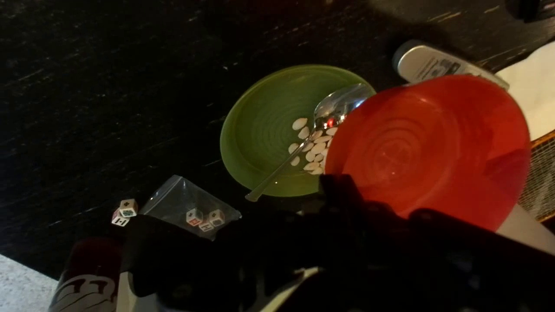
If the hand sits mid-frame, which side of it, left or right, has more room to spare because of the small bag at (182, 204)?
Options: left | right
right
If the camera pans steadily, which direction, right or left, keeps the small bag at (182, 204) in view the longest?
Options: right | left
left
